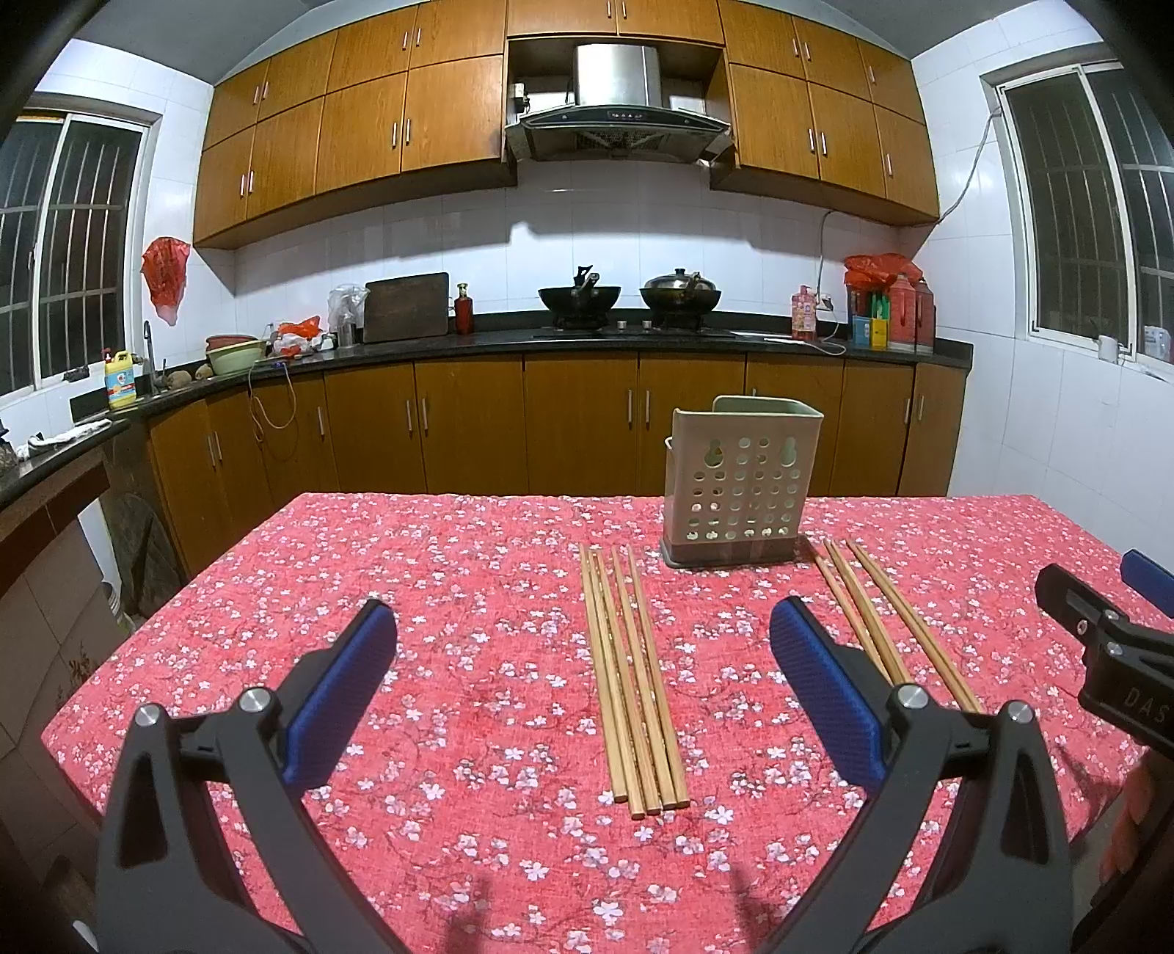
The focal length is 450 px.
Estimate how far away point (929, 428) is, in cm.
152.2
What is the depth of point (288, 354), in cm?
170.3
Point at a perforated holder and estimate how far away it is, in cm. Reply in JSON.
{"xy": [739, 461], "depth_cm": 35.8}
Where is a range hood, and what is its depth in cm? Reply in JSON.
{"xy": [617, 117], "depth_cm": 124.1}
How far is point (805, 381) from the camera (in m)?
1.461
